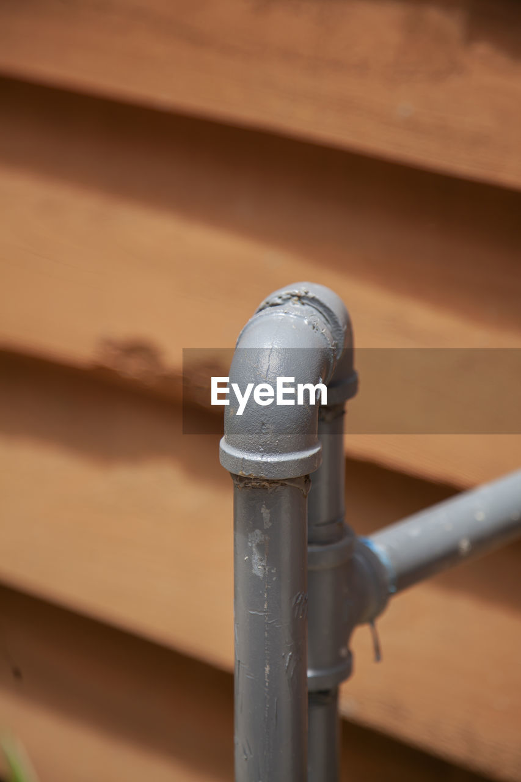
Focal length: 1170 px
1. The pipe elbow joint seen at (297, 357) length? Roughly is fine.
6 centimetres
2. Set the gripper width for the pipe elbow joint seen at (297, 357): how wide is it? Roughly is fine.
4 centimetres
